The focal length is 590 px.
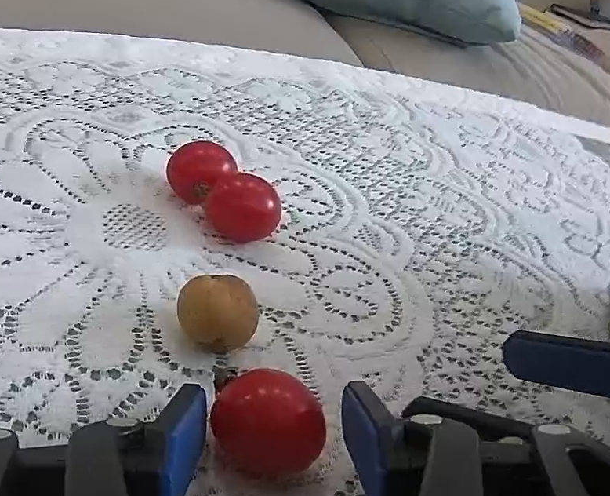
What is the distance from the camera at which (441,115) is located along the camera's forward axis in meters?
0.476

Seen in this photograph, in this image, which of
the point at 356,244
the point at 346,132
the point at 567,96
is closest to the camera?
the point at 356,244

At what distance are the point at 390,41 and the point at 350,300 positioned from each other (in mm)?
539

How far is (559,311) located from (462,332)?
0.071m

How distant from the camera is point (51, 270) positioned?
8.03 inches

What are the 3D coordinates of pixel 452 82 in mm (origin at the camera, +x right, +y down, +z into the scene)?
(169, -189, 638)

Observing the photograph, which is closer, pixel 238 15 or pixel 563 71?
pixel 238 15

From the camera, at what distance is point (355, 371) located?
20.6cm

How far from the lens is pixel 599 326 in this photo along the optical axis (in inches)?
10.84

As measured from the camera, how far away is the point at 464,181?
374 millimetres

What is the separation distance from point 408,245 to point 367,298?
0.178 feet

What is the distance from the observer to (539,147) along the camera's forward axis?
1.617 ft

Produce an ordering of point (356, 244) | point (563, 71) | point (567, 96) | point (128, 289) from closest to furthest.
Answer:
point (128, 289), point (356, 244), point (567, 96), point (563, 71)

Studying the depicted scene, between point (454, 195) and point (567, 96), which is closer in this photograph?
point (454, 195)

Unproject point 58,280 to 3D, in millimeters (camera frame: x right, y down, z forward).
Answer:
(-90, 12, 201)

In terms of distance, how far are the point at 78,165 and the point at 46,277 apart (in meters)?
0.082

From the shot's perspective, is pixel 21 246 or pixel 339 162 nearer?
pixel 21 246

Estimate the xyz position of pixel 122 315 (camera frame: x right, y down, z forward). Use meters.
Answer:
(-0.063, 0.023, 0.196)

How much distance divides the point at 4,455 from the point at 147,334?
109 mm

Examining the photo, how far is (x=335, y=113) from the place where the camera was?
0.412 m

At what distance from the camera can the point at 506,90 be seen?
2.227ft

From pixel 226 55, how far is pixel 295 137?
0.484 ft

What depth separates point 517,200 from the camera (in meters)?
0.376
